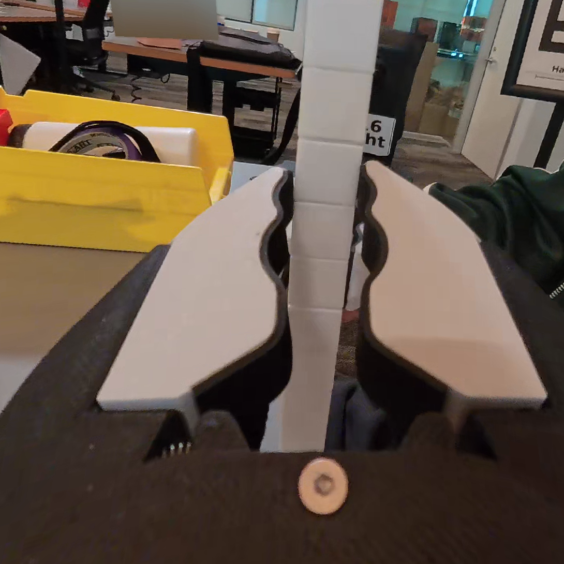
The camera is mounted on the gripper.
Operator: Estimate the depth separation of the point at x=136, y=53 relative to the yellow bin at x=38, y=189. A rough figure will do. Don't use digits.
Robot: Forty-six inches
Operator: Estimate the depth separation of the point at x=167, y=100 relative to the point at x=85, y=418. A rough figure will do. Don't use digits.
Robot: One hundred fifty-five inches
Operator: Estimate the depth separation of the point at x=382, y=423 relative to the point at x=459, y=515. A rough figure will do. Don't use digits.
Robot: Eleven inches
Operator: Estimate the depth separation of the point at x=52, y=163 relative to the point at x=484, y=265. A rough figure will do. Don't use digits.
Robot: Eleven inches
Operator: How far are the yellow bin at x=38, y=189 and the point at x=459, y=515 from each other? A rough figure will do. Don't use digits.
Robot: Seventeen inches
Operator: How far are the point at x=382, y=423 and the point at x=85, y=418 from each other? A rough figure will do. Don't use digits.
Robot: Eleven inches
